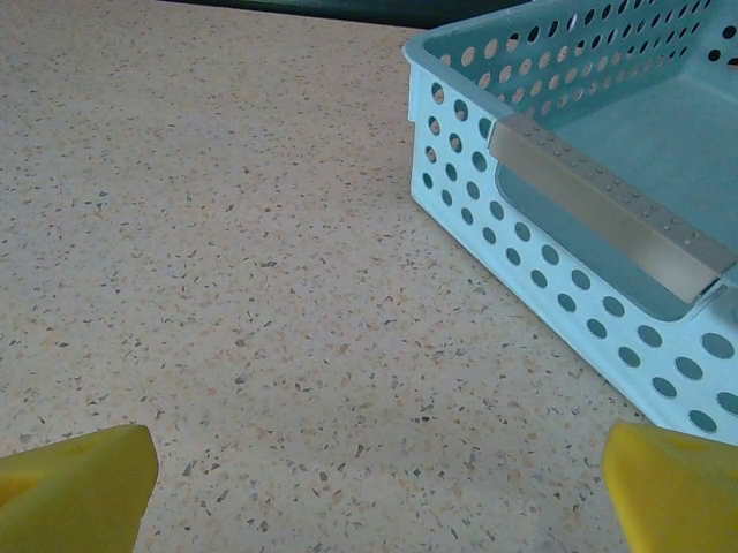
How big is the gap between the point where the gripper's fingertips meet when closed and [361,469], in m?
0.07

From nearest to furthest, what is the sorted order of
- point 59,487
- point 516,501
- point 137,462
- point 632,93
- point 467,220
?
point 59,487
point 137,462
point 516,501
point 467,220
point 632,93

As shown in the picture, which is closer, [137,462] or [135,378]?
[137,462]

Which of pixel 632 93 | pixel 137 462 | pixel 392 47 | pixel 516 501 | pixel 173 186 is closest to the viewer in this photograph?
pixel 137 462

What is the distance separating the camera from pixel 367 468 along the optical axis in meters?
0.16

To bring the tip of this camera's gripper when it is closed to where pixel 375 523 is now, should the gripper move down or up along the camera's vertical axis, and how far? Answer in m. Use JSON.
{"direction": "down", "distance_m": 0.046}

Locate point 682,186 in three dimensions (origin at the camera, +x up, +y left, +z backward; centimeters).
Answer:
(5.5, -17.9, -25.7)

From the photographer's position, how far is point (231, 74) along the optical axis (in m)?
0.33

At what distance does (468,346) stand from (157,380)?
0.13 meters

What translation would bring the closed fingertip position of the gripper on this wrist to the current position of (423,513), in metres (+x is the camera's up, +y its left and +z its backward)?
(-0.044, -0.017, -0.059)

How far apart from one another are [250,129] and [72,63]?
0.17m

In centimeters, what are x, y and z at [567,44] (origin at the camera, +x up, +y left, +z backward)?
(13.0, -10.8, -24.4)

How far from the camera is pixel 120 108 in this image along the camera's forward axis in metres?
0.30

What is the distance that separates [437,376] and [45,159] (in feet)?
0.84

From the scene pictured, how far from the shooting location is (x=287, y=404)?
0.571 feet

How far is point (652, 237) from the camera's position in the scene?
12.2 centimetres

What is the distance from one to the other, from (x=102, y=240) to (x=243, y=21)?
263mm

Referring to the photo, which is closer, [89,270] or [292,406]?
[292,406]

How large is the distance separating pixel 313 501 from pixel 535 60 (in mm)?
236

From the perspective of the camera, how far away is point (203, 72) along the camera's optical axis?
33.0 centimetres

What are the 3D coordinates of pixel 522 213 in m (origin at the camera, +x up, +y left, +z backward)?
(0.026, -0.058, -0.173)

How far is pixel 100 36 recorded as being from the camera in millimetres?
361

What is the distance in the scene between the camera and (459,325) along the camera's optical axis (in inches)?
7.84

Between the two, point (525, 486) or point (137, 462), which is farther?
point (525, 486)

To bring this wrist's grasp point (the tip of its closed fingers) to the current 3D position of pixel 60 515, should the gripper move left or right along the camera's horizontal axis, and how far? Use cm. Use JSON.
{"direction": "left", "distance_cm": 4.9}

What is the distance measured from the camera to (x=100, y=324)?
0.19 m

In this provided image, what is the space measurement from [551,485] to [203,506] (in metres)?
0.12
